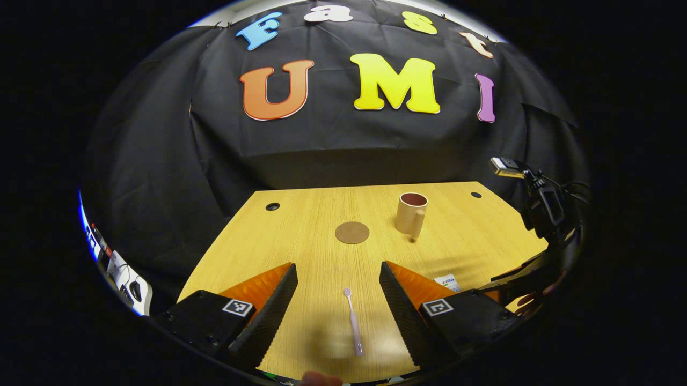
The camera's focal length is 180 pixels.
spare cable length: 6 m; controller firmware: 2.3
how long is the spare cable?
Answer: The spare cable is 6 m long.
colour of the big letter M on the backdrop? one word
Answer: Yellow
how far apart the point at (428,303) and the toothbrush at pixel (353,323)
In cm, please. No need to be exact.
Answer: 22 cm
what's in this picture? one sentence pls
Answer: A fisheye view from a gripper shows a wooden table with a mug, a round brown coaster and a toothbrush on it, in front of a black cloth with colourful letters.
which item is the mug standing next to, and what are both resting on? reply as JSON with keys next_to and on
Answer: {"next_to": "round brown coaster", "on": "wooden table"}
